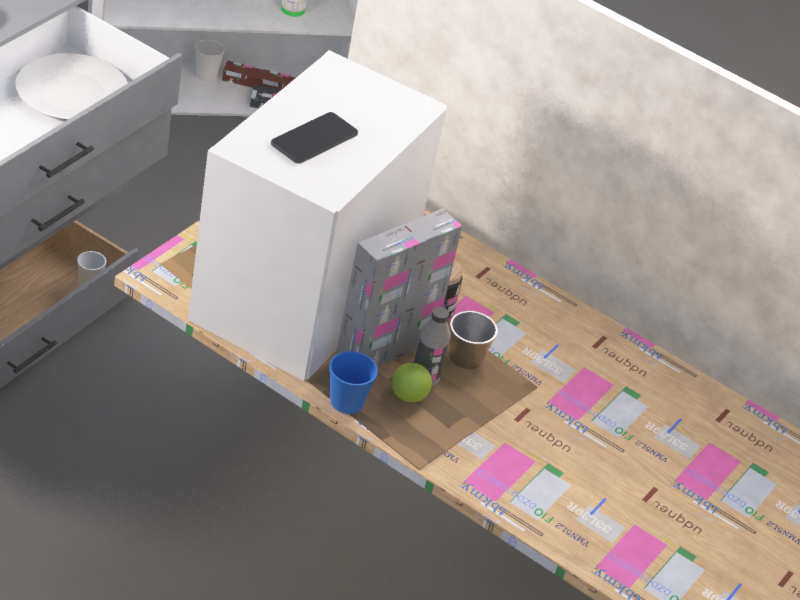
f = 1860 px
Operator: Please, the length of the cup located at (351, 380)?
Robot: Best guess, 0.11 m.
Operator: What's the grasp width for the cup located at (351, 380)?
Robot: About 0.08 m across.
